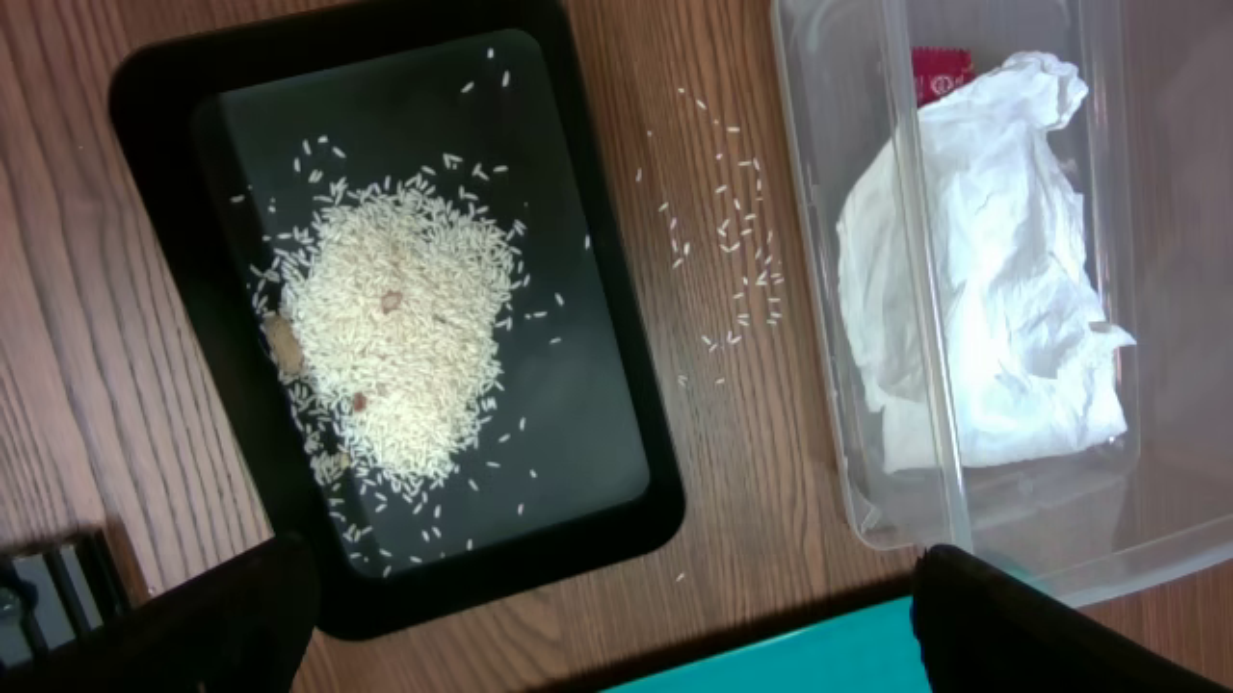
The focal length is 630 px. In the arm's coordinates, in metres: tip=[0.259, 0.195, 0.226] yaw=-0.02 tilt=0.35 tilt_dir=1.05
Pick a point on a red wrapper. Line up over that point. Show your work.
Red wrapper: at (944, 70)
Spot straight below the gripper: (537, 347)
Gap right in the image ≈ 0.186 m
Gap up in the image ≈ 0.135 m
Image right, in the arm's axes = (cos(yaw), sin(yaw)) = (cos(-0.02), sin(-0.02)) = (1.000, -0.020)
Image up, in the arm's axes = (-sin(yaw), cos(yaw)) = (0.020, 1.000)
Move = gap right × image right + gap up × image up = 0.186 × (1.000, -0.020) + 0.135 × (0.020, 1.000) = (0.189, 0.131) m
Goal = tip + move = (0.259, 0.195) + (0.189, 0.131) = (0.448, 0.326) m
Length of the move = √(0.189² + 0.131²) = 0.230 m
Lined up to begin with (within 0.02 m)? 0.230 ≥ 0.02, so no
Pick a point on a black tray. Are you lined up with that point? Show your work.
Black tray: at (349, 74)
Spot straight below the gripper: (537, 347)
Gap right in the image ≈ -0.086 m
Gap up in the image ≈ 0.129 m
Image right, in the arm's axes = (cos(yaw), sin(yaw)) = (cos(-0.02), sin(-0.02)) = (1.000, -0.020)
Image up, in the arm's axes = (-sin(yaw), cos(yaw)) = (0.020, 1.000)
Move = gap right × image right + gap up × image up = -0.086 × (1.000, -0.020) + 0.129 × (0.020, 1.000) = (-0.083, 0.131) m
Goal = tip + move = (0.259, 0.195) + (-0.083, 0.131) = (0.176, 0.326) m
Length of the move = √((-0.083)² + 0.131²) = 0.155 m
Lined up (within 0.02 m)? 0.155 ≥ 0.02, so no
